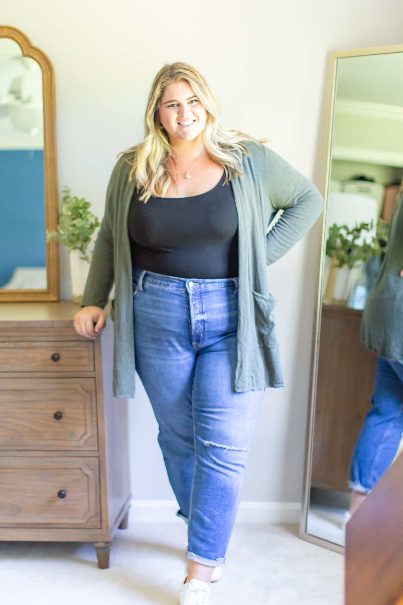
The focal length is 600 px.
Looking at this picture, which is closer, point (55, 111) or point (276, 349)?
point (276, 349)

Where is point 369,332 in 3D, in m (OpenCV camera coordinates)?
(0.58, 0.10, 2.10)

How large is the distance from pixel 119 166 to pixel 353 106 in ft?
2.88

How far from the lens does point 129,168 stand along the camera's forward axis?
184 centimetres

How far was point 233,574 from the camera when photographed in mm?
2062

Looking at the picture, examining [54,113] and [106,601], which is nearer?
[106,601]

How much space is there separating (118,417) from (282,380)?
74cm

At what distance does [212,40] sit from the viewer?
2231 millimetres

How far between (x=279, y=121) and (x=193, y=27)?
1.59ft

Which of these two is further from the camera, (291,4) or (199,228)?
(291,4)

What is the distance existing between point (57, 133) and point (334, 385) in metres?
1.45

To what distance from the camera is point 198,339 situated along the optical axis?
5.76ft

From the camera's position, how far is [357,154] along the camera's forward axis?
2112 mm

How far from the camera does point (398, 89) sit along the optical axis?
2.04 m

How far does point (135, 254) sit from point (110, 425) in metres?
0.66

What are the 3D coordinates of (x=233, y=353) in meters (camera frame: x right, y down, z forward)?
(0.09, 0.15, 1.76)

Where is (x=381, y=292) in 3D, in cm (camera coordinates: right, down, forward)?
(61, -4, 205)

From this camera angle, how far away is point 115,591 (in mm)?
1947

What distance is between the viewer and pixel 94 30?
7.43 feet

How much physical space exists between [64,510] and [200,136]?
133cm

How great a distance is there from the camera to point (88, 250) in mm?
2336
